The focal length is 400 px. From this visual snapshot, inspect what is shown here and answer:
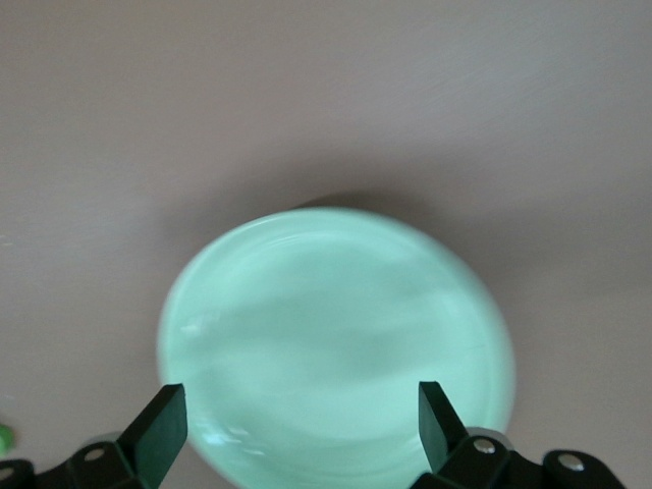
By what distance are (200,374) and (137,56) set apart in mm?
195

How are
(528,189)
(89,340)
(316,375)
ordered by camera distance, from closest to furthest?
(528,189) < (316,375) < (89,340)

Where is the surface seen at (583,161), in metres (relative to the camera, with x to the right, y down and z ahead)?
(0.130, -0.043, 0.199)

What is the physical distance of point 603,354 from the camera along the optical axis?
221 millimetres

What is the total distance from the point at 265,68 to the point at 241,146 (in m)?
0.04

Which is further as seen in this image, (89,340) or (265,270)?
(89,340)

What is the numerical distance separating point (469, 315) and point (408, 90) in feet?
0.40

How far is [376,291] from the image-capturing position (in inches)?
9.11

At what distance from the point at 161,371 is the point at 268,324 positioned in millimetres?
71

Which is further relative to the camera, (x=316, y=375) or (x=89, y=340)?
(x=89, y=340)

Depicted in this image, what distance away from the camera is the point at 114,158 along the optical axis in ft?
0.79

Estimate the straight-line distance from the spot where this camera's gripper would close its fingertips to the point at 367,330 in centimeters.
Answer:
8.3

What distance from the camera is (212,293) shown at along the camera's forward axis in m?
0.24

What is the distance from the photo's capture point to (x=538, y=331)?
22.4cm

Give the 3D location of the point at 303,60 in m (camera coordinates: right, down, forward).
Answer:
(-0.013, -0.099, 0.209)

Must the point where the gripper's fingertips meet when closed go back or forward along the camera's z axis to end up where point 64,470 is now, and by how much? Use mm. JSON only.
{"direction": "back", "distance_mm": 65}

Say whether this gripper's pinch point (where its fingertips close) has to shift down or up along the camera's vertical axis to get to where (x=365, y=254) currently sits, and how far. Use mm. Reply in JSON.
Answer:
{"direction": "up", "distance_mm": 55}

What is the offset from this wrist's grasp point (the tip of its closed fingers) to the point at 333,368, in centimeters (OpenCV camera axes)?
(1.4, 1.7, 8.5)

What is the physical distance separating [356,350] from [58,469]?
0.17 metres

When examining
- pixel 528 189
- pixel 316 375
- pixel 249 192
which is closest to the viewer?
pixel 528 189

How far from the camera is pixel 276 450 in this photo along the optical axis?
26.5cm

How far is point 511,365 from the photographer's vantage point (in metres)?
0.23

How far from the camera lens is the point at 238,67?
0.21 metres

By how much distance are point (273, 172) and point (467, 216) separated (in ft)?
0.36

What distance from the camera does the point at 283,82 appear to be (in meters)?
0.21

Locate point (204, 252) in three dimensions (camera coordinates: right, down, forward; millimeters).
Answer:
(-68, 3, 217)

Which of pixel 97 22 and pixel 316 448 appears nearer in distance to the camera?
pixel 97 22
